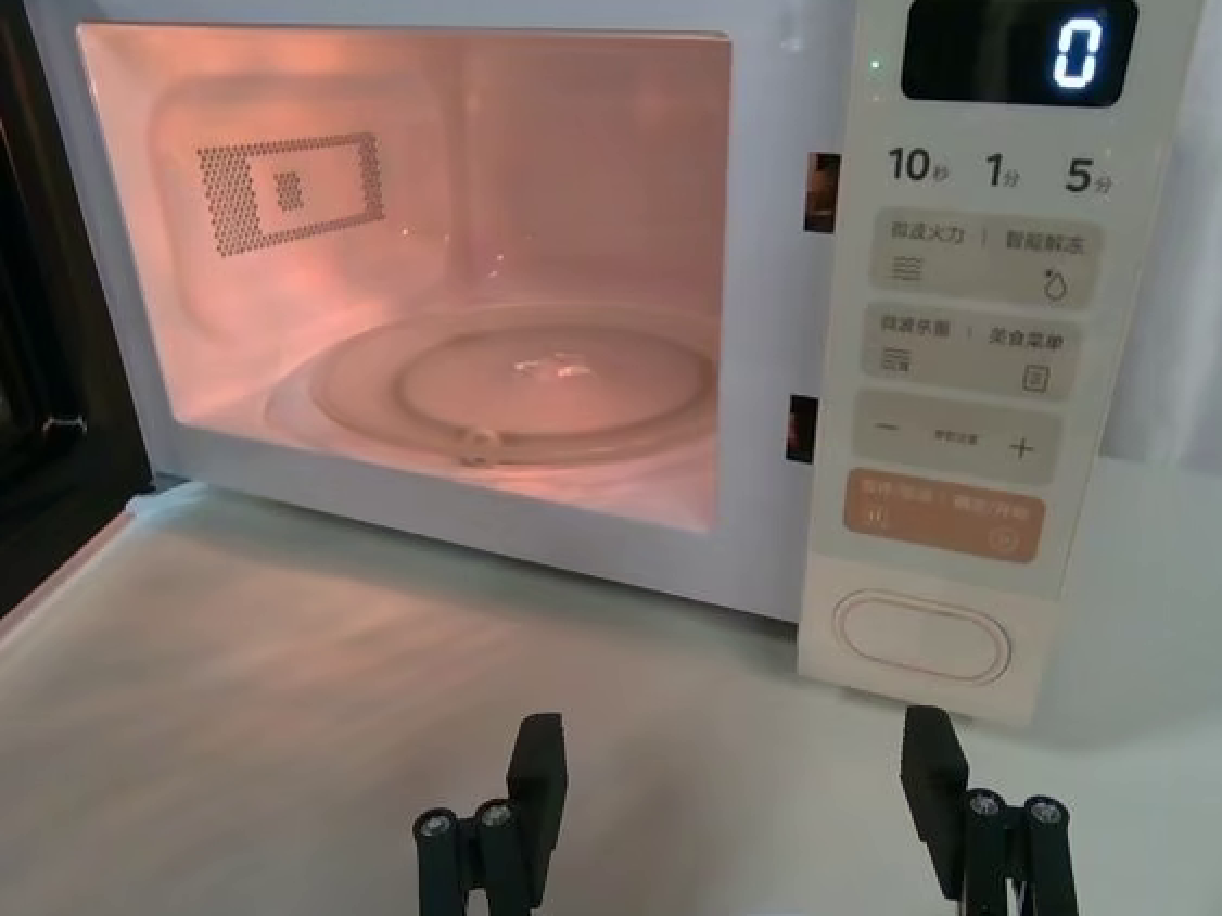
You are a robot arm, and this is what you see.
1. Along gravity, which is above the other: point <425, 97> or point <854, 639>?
point <425, 97>
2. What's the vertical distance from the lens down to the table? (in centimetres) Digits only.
22.2
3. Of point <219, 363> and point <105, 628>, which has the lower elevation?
point <105, 628>
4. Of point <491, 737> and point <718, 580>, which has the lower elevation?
point <491, 737>
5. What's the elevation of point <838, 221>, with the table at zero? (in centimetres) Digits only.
17.4
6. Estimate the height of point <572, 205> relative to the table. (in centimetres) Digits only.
10.5
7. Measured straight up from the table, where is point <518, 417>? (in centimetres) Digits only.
4.9
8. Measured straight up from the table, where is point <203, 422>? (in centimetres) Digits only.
4.3
